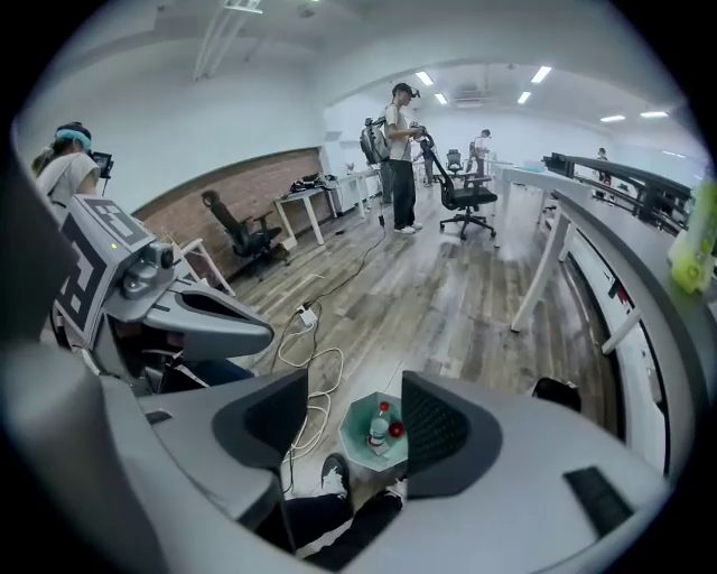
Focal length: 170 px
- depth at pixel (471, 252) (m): 1.37
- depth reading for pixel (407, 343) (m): 0.87
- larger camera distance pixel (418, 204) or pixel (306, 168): pixel (418, 204)
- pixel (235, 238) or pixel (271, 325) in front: pixel (271, 325)
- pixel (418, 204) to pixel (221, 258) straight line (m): 3.23
